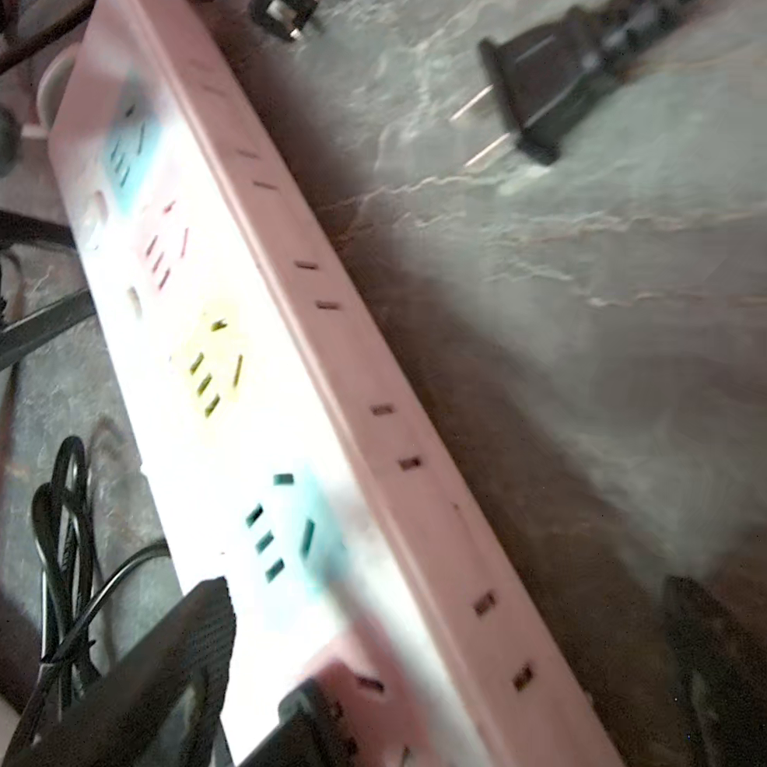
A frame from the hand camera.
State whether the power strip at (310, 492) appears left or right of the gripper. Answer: left
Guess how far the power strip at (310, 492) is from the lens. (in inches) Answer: ~4in
